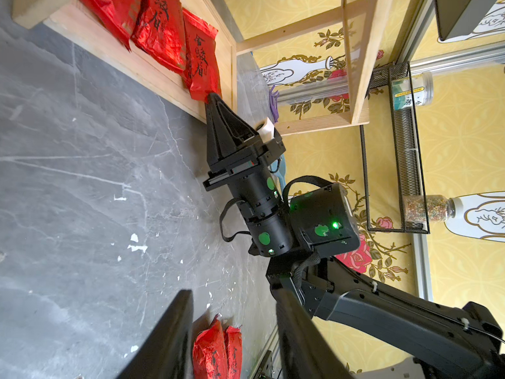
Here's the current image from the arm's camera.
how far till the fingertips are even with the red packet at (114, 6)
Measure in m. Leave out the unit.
0.135
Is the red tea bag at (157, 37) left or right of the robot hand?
left
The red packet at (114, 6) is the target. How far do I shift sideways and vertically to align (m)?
left 0.087; up 0.123
